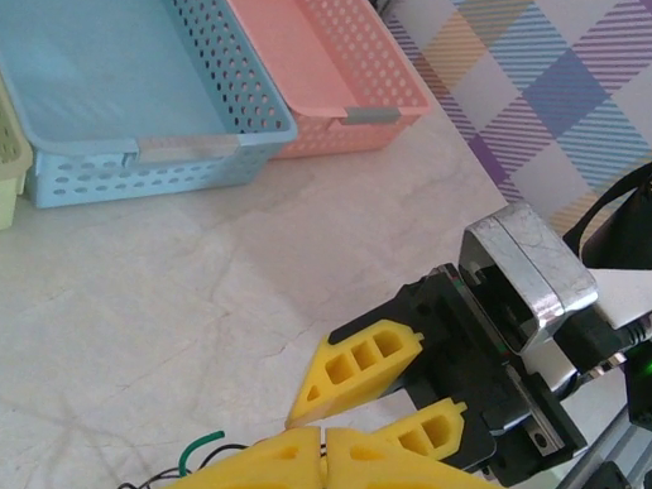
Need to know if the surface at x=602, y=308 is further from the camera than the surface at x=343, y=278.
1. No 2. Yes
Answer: 1
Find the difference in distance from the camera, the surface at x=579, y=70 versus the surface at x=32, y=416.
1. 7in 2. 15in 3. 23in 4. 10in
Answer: 2
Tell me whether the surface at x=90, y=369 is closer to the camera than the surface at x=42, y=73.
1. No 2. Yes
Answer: 2
